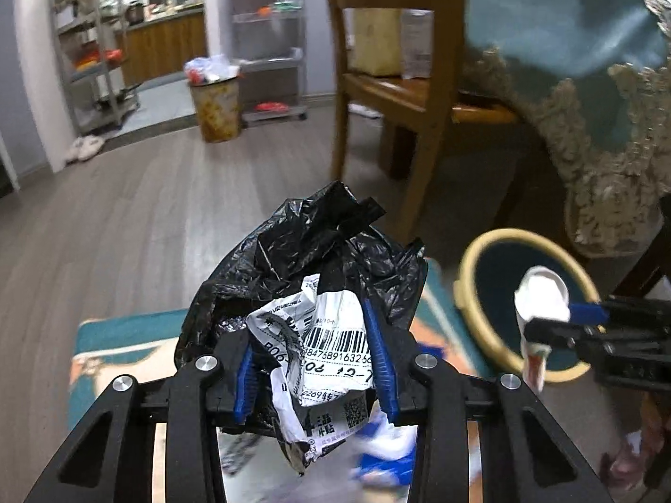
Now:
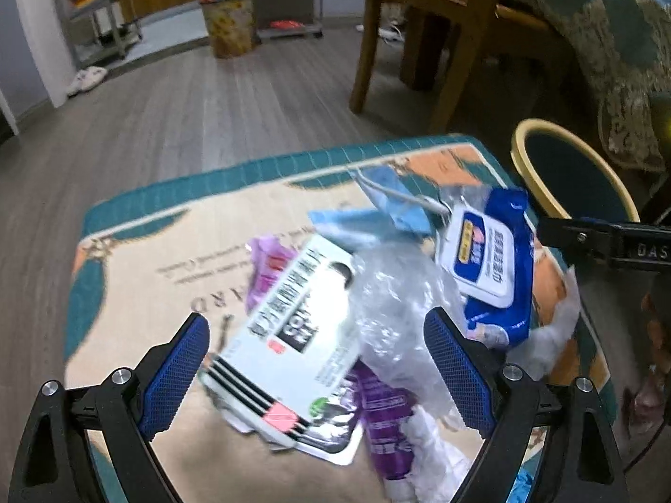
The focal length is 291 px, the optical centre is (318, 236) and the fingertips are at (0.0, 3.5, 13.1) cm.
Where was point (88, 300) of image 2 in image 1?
[84, 408]
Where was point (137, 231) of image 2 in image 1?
[122, 358]
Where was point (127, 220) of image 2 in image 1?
[113, 346]
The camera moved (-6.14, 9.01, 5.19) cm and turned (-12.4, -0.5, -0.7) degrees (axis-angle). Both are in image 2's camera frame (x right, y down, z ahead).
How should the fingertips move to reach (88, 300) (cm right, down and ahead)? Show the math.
Same point in image 1: (84, 408)
Lens distortion: too large to triangulate
Depth by eye ≈ 20.9 cm
Right of the camera ≈ -22.1 cm
Down from the camera ≈ 6.2 cm
From the fingertips = (right, down, depth) - fingertips = (-22.1, 6.2, 20.9) - (0.0, 3.5, 13.1) = (-22.1, 2.7, 7.8) cm
Is that point where the fingertips would close? no
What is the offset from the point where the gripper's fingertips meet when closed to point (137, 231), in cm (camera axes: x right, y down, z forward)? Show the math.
Same point in image 1: (122, 358)
Lens distortion: too large to triangulate
Depth by eye ≈ 25.3 cm
Right of the camera ≈ -18.2 cm
Down from the camera ≈ -0.4 cm
From the fingertips = (right, down, depth) - fingertips = (-18.2, -0.4, 25.3) - (0.0, 3.5, 13.1) = (-18.2, -3.9, 12.2) cm
Is that point where the fingertips would close? no
